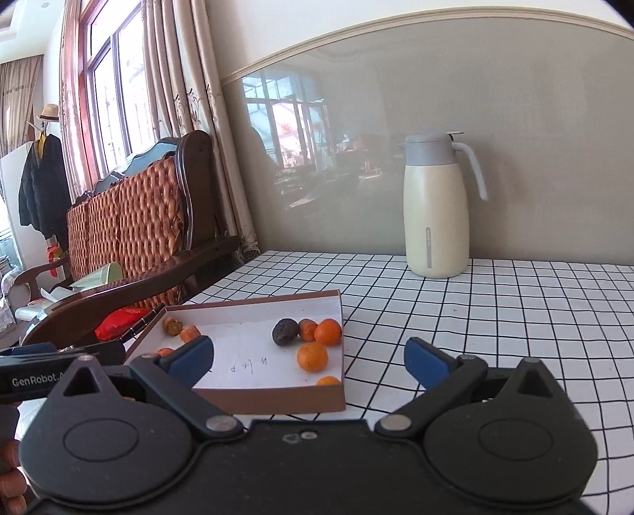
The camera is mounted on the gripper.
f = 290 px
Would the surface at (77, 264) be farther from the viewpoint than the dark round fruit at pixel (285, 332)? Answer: yes
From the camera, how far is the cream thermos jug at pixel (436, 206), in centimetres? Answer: around 48.0 centimetres
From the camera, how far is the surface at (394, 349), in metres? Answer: around 0.377 metres
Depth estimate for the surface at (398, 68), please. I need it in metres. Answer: around 0.517 metres
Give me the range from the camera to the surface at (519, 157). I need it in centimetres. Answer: around 46.5 centimetres
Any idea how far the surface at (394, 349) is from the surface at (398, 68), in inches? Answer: around 22.4 inches
